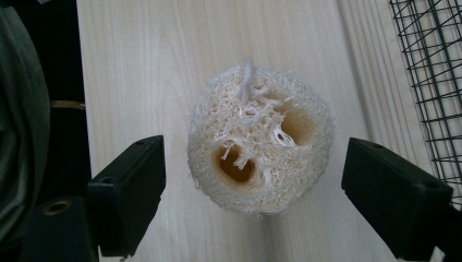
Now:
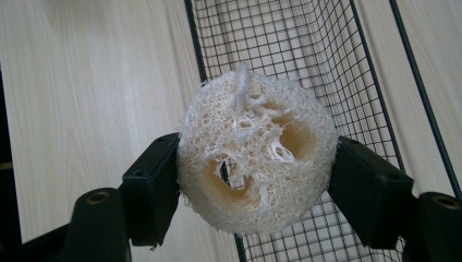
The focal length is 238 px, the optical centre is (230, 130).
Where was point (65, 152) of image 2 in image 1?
[156, 61]
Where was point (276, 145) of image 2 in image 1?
moved
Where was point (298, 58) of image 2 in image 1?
out of view
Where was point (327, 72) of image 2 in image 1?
out of view
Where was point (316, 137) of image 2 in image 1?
moved
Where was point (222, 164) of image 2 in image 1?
moved
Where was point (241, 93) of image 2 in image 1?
moved
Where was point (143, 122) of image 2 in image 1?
[272, 23]
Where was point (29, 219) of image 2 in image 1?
[103, 154]
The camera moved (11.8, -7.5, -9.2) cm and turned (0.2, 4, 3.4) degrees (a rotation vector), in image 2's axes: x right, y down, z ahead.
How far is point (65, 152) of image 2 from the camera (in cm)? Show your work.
In image 1: (156, 61)
Lens distortion: small
Corrected for the turn = (156, 61) rotated by (-0.2, -4, -3.4) degrees = (133, 65)
Disparity in y = 65 - 152 = -87 px
Pixels from centre = 65 - 130 = -65 px
Depth = (focal length * move down - pixels from centre * move ahead) / disparity = (238 * (-7.5) - (-65) * (-9.2)) / (-87) = (-1785 - 598) / (-87) = -2383 / (-87) = 27.4 cm
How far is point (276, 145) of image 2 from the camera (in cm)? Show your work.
In image 1: it moved, so can't triangulate
Depth ≈ 7.2 cm
